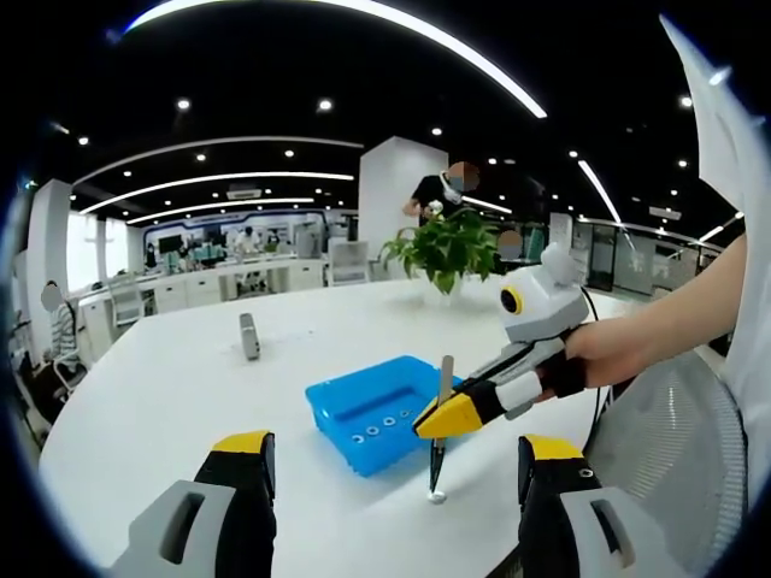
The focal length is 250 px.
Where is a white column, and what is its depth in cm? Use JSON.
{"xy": [394, 167], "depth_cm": 286.4}
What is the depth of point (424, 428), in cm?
17.7
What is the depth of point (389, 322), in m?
0.698
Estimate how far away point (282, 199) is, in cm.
459.1
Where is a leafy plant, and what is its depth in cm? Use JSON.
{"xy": [455, 246], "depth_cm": 72.6}
